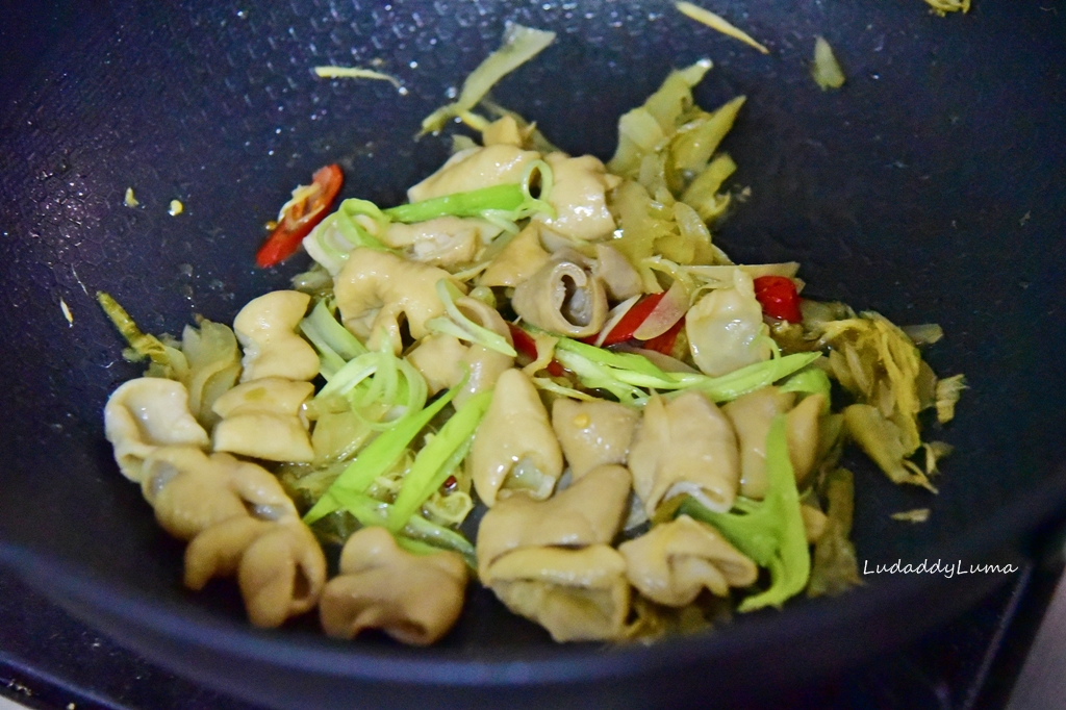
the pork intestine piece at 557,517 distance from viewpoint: 28 centimeters
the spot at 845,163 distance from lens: 35 centimeters
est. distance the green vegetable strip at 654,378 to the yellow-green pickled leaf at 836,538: 7 centimeters
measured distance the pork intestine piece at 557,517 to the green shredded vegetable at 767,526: 5 centimeters
